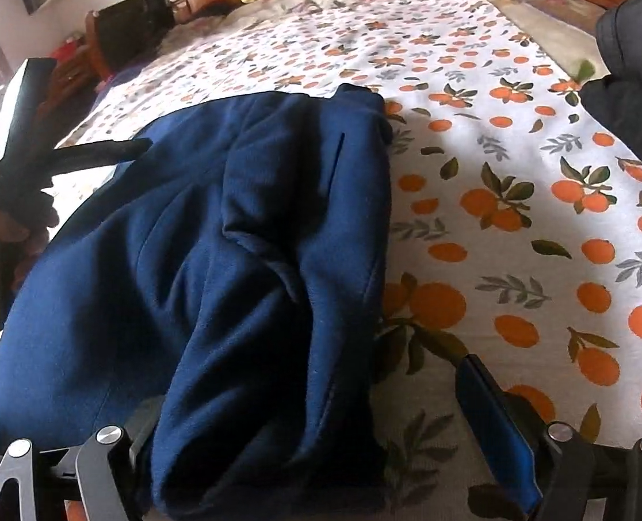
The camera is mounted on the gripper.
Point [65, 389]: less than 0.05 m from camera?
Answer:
No.
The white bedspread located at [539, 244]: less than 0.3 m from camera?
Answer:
Yes.
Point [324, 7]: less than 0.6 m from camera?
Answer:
No.
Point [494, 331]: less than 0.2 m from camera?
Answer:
Yes.
